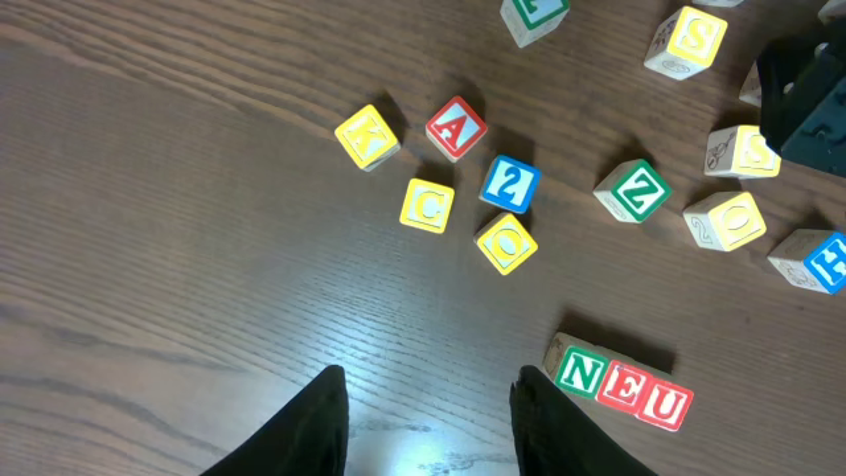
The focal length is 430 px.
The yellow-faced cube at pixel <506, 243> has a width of 1.2 inches.
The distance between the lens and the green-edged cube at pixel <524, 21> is 10.4 inches.
